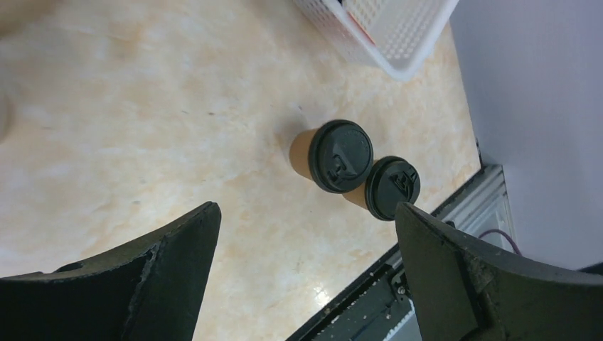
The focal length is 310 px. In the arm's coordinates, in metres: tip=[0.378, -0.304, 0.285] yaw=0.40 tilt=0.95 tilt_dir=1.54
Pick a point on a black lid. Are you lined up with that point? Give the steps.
Black lid: pixel (340, 153)
Spot straight below the gripper: (198, 179)
Error right in the image ≈ 0.141 m
Error up in the image ≈ 0.033 m
Image right, in the arm's axes = (cos(yaw), sin(yaw)) = (cos(0.40), sin(0.40)) = (0.921, 0.389)
Image up, in the arm's axes = (-sin(yaw), cos(yaw)) = (-0.389, 0.921)
Move = error right × image right + error up × image up = 0.141 × (0.921, 0.389) + 0.033 × (-0.389, 0.921) = (0.117, 0.085) m
Target = tip + move = (0.378, -0.304) + (0.117, 0.085) = (0.495, -0.219) m
Length of the move = √(0.117² + 0.085²) = 0.145 m
Lined up (within 0.02 m)? 0.145 ≥ 0.02, so no
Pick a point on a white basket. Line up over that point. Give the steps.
White basket: pixel (382, 32)
Spot straight below the gripper: (198, 179)
Error right in the image ≈ 0.267 m
Error up in the image ≈ 0.220 m
Image right, in the arm's axes = (cos(yaw), sin(yaw)) = (cos(0.40), sin(0.40)) = (0.921, 0.389)
Image up, in the arm's axes = (-sin(yaw), cos(yaw)) = (-0.389, 0.921)
Move = error right × image right + error up × image up = 0.267 × (0.921, 0.389) + 0.220 × (-0.389, 0.921) = (0.160, 0.306) m
Target = tip + move = (0.378, -0.304) + (0.160, 0.306) = (0.538, 0.002) m
Length of the move = √(0.160² + 0.306²) = 0.345 m
Lined up before the move (within 0.02 m)? 0.345 ≥ 0.02, so no
